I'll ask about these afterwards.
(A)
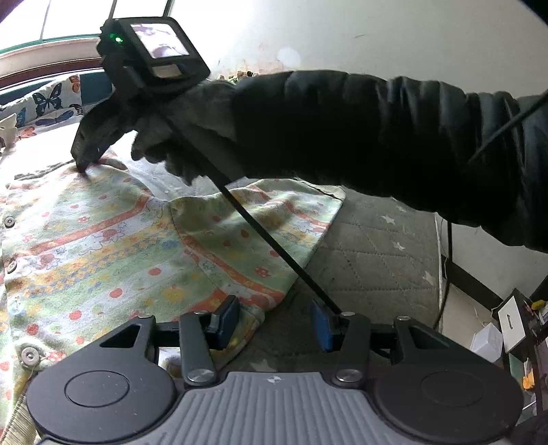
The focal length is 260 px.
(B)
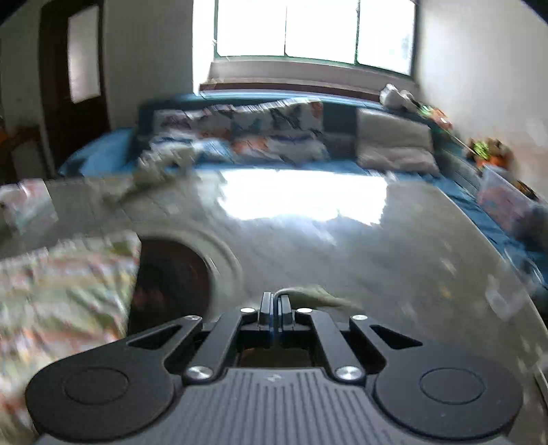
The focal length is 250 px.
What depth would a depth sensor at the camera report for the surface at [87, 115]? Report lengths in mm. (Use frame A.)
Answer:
146 millimetres
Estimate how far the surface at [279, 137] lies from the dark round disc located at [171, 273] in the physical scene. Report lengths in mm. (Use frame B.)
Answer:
1381 millimetres
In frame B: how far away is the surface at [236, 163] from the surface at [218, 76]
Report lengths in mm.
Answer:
1195 millimetres
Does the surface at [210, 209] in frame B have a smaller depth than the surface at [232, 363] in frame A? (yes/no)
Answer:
No
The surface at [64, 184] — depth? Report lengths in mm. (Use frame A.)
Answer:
214 millimetres
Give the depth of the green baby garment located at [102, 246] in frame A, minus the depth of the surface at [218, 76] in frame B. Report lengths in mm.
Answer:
-1748 millimetres
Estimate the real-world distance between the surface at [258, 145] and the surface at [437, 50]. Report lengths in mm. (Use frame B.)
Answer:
2042 millimetres
